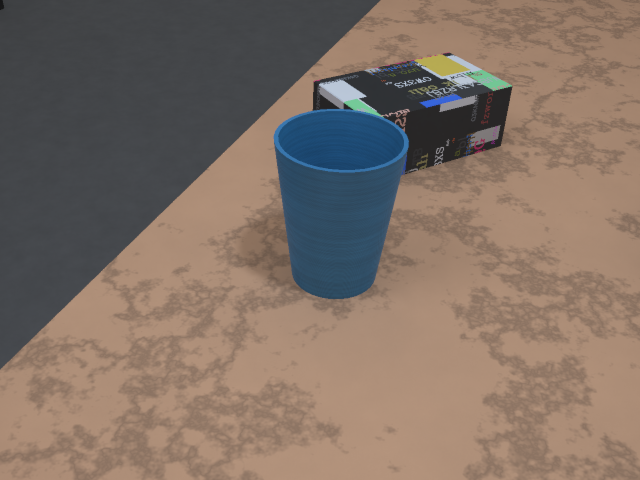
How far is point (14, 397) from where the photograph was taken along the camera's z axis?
44.5 cm

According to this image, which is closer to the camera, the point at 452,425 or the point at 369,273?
the point at 452,425

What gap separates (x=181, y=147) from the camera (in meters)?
2.284

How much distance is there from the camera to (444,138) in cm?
67.9

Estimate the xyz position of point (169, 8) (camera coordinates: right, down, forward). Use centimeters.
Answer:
(-67.6, -104.0, 333.4)

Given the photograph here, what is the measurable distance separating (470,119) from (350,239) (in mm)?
251

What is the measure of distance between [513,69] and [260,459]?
635 mm

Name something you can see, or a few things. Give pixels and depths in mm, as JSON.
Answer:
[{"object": "cup", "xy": [338, 201], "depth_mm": 469}]

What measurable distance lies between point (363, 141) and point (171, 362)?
0.203 m

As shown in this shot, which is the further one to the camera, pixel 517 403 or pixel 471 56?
pixel 471 56

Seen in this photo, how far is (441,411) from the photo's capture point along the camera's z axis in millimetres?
447

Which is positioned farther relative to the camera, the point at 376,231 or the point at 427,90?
the point at 427,90

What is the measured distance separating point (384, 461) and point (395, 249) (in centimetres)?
20.4

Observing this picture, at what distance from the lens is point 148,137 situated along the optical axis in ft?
7.643

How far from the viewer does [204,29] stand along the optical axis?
3.130 meters

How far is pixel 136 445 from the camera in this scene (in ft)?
1.375

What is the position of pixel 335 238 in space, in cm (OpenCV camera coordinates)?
(1.0, -0.1, 49.0)

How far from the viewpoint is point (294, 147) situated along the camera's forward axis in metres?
0.520
